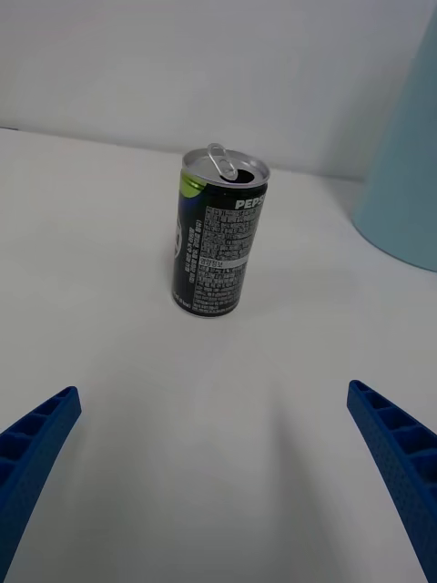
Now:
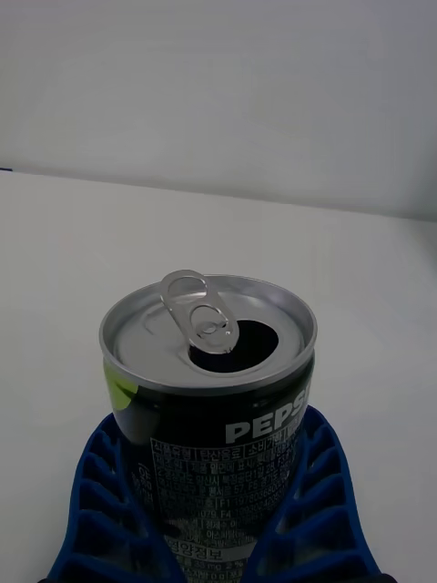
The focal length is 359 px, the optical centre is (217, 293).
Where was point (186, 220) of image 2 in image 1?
[170, 170]
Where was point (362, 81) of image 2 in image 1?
[292, 78]
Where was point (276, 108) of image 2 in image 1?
[234, 93]
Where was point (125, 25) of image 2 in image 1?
[129, 24]
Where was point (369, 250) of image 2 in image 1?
[297, 193]
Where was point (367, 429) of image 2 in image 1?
[297, 271]
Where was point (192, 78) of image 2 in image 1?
[176, 66]
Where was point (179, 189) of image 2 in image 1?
[161, 150]
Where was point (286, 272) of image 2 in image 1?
hidden
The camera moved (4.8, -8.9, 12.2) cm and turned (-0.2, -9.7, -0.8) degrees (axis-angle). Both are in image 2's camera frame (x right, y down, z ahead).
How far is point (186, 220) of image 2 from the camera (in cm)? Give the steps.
In image 1: (170, 170)
Lens distortion: small
Corrected for the turn = (170, 170) rotated by (0.2, 9.7, 0.8) degrees = (233, 169)
Parallax in y = 169 - 220 = -51 px
Pixels from centre = 169 - 293 = -124 px
Depth = (focal length * move down - pixels from centre * move ahead) / parallax = (359 * (-8.9) - (-124) * 12.2) / (-51) = (-3195.1 - (-1512.8)) / (-51) = -1682.3 / (-51) = 33.0 cm
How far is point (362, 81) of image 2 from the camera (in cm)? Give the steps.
In image 1: (292, 78)
Lens distortion: small
Corrected for the turn = (292, 78) rotated by (0.2, 9.7, 0.8) degrees = (362, 66)
Parallax in y = 66 - 81 = -15 px
Pixels from centre = 66 - 293 = -227 px
Depth = (focal length * move down - pixels from centre * move ahead) / parallax = (359 * (-8.9) - (-227) * 12.2) / (-15) = (-3195.1 - (-2769.4)) / (-15) = -425.7 / (-15) = 28.4 cm
